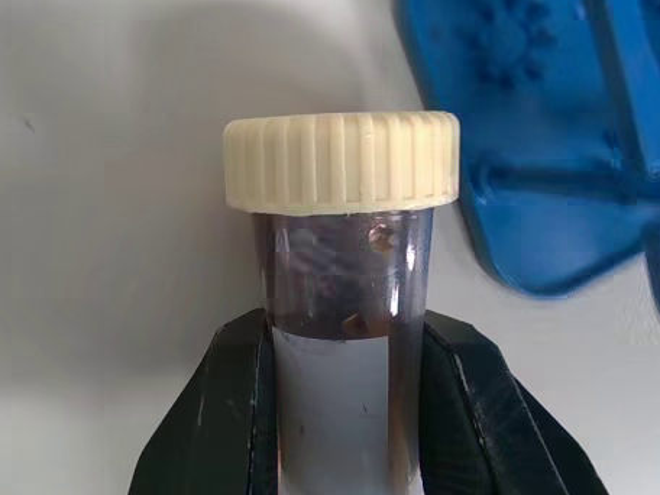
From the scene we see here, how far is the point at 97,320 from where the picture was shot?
9.2cm

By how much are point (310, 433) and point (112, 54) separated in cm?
6.4

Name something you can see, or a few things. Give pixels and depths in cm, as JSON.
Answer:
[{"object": "brown tube", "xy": [346, 405], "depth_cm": 8.0}]

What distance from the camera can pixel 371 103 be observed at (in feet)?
0.340

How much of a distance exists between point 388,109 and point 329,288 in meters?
0.042

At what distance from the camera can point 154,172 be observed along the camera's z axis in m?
0.091

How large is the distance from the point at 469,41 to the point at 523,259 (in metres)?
0.042

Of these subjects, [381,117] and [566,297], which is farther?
[566,297]

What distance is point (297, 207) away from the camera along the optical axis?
75 millimetres

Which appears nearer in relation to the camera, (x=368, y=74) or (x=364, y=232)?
(x=364, y=232)

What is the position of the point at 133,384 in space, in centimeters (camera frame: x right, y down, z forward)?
(-3.4, 2.4, 9.6)

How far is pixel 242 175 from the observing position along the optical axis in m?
0.078

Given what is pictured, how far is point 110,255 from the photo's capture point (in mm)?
91

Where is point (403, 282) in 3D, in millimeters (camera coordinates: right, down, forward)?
(10, 5, 80)

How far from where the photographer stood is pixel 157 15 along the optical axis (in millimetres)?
88

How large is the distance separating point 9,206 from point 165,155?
0.99 inches

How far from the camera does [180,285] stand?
0.313 ft

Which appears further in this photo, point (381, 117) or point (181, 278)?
point (181, 278)
